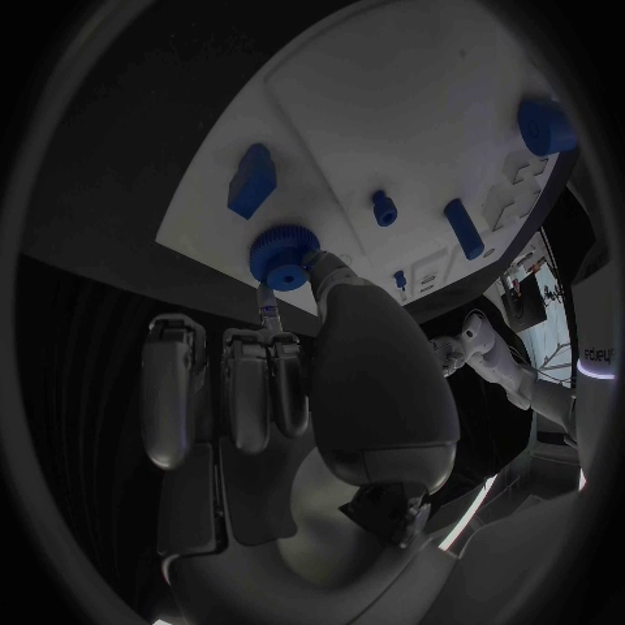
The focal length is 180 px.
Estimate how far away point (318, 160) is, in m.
0.073
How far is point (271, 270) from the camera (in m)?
0.126
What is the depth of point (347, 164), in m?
0.076
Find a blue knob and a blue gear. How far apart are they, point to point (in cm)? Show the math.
Blue knob: pixel (384, 211), depth ≈ 8.8 cm
Blue gear: pixel (276, 259), depth ≈ 12.5 cm
Offset across the image ≈ 6.8 cm
Depth offset = 12.5 - 8.8 = 3.7 cm
Straight-line distance = sqrt(offset across the image^2 + depth offset^2) = sqrt(6.8^2 + 3.7^2) = 7.7 cm
